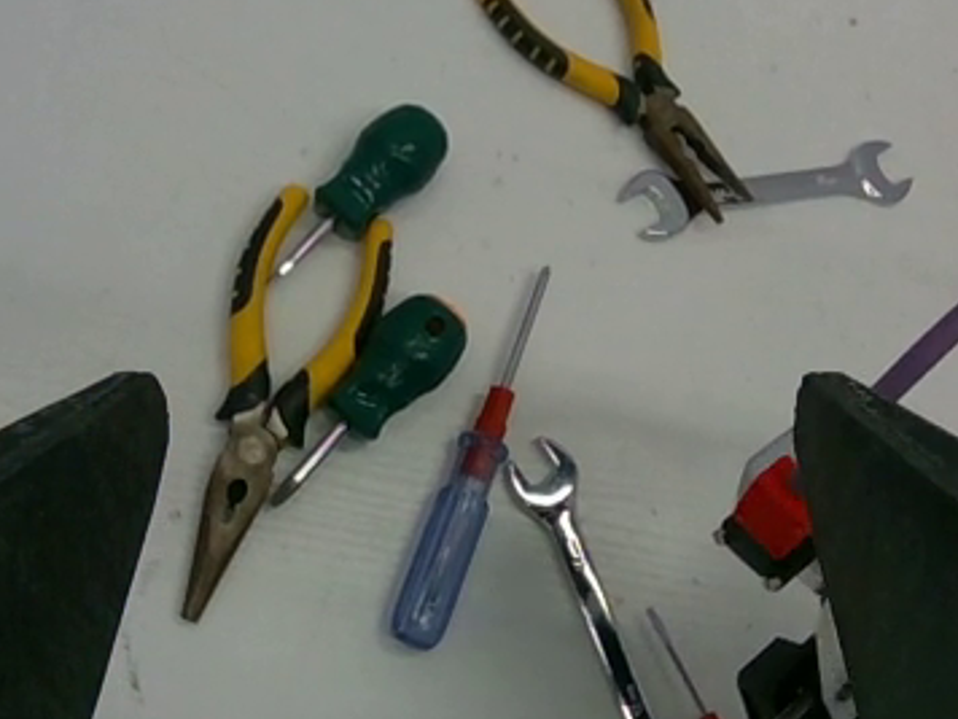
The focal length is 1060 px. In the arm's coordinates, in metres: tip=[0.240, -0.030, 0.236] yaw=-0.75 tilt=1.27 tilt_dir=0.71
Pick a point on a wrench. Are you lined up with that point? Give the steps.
Wrench: at (598, 628)
Going straight down, the gripper lands at: (254, 567)
Offset right in the picture ≈ 0.132 m
Offset up in the picture ≈ -0.020 m
Picture right, in the arm's axes = (cos(yaw), sin(yaw)) = (cos(-0.75), sin(-0.75)) = (0.732, -0.682)
Picture up, in the arm's axes = (-sin(yaw), cos(yaw)) = (0.682, 0.732)
Move = offset right · picture right + offset up · picture up = 0.132 · (0.732, -0.682) + (-0.020) · (0.682, 0.732) = (0.083, -0.105) m
Target = tip + move = (0.240, -0.030) + (0.083, -0.105) = (0.323, -0.135) m
Distance to move = √(0.083² + (-0.105)²) = 0.134 m
Lined up (within 0.02 m)? 0.134 ≥ 0.02, so no
